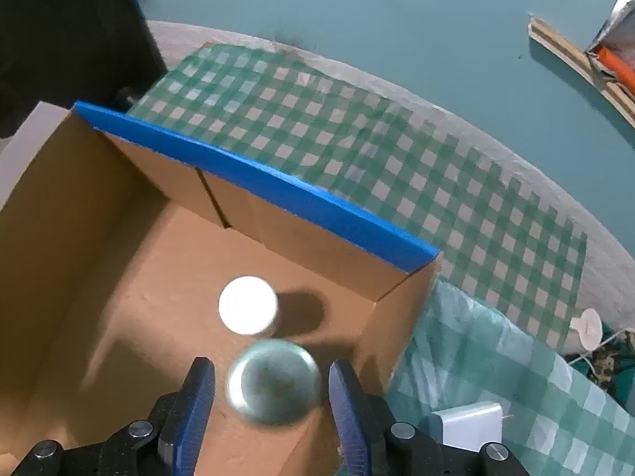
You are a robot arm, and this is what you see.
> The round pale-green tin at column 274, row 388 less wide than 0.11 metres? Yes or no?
yes
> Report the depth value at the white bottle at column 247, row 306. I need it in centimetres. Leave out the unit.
17.3
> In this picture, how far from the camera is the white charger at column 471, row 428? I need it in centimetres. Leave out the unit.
17.3
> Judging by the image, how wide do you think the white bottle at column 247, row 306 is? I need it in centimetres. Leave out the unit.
3.2
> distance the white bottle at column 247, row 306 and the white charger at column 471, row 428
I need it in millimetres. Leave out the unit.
167
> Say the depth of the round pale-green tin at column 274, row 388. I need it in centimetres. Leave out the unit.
15.5
